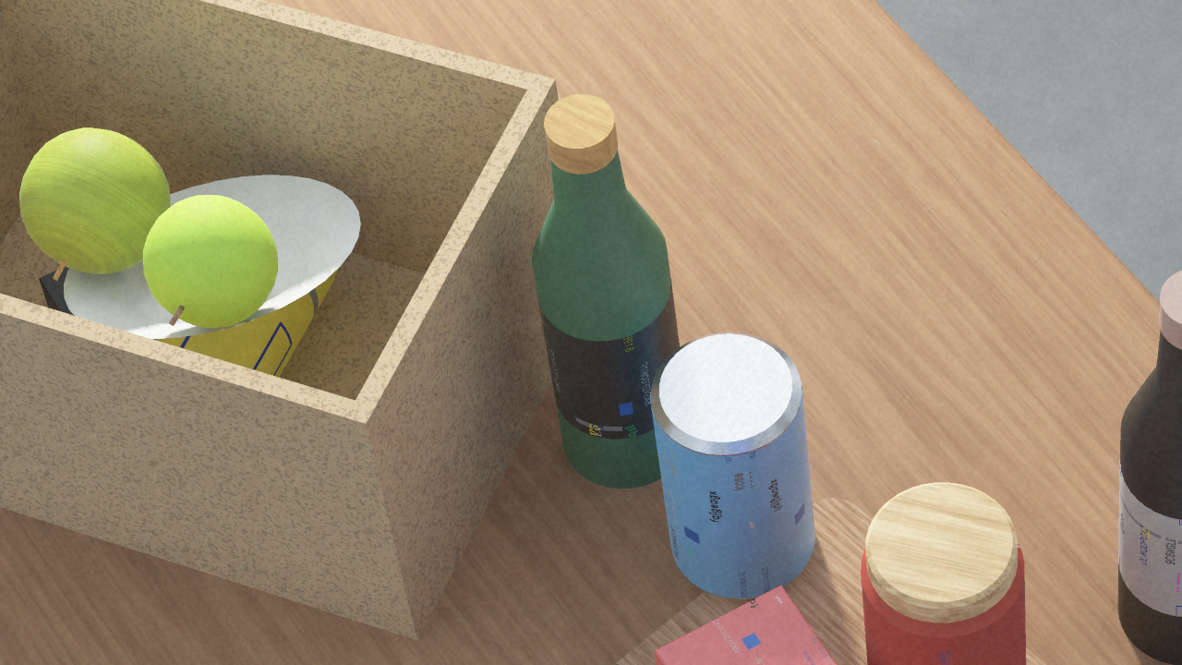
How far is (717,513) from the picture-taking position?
181.2 centimetres

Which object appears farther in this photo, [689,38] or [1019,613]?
[689,38]

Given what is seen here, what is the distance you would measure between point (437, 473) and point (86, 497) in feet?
0.571

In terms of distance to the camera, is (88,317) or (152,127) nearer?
(88,317)

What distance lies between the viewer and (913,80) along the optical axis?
2044 mm

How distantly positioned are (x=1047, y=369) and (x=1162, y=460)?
220mm

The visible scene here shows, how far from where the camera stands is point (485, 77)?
1.848m

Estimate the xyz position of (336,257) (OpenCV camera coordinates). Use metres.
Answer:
(-0.115, -0.034, 1.869)

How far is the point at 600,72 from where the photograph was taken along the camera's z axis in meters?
2.067

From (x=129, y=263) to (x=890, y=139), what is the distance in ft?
1.274

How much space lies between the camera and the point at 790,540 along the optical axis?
1844 mm

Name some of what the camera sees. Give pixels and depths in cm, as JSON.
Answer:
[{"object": "can", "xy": [734, 464], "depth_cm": 178.1}]

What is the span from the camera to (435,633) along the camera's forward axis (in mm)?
1876

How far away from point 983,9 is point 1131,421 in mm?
1449

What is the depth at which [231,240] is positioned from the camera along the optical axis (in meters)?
1.801

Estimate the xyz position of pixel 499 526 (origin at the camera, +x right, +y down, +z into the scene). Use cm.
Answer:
(-4.2, 9.0, 190.8)

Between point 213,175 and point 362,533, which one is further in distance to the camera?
point 213,175

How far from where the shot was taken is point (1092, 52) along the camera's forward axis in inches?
122.48
